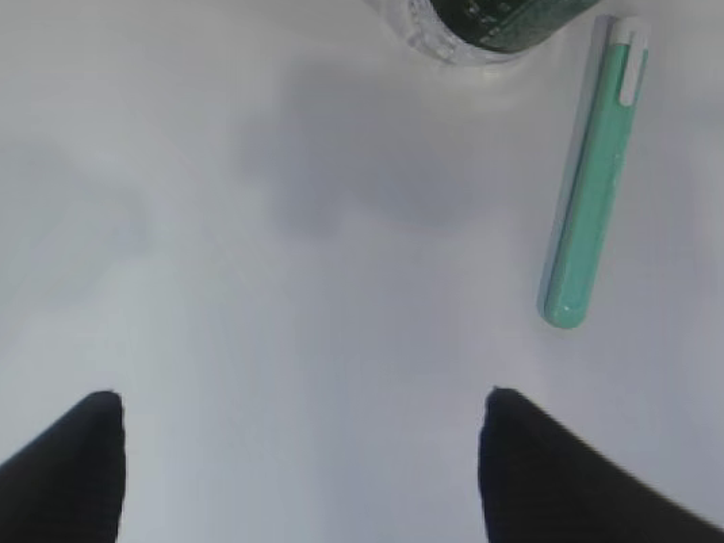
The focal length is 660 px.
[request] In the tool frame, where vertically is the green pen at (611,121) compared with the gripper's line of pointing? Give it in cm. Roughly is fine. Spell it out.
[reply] Three centimetres up.
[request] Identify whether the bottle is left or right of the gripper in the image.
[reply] Right.
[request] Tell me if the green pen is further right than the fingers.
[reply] Yes.
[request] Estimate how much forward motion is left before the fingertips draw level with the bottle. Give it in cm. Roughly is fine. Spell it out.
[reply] Thirteen centimetres.
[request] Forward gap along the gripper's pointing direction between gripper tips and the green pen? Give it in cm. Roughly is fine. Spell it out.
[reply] Seventeen centimetres.
